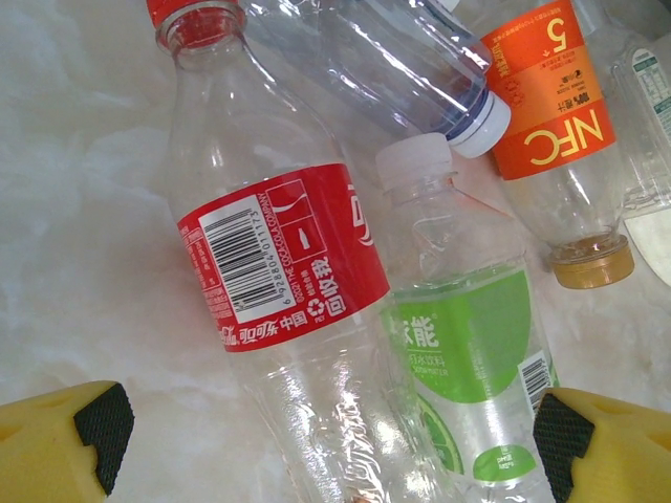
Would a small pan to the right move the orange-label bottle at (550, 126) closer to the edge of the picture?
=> No.
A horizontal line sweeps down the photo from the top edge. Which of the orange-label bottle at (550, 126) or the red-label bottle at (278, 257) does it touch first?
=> The orange-label bottle.
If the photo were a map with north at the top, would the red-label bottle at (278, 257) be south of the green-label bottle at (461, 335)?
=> No.
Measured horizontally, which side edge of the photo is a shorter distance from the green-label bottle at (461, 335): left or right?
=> Right.
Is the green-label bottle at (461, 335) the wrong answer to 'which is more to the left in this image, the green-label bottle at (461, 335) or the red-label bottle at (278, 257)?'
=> Yes.
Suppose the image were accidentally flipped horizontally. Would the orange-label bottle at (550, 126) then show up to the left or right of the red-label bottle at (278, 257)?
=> Left.
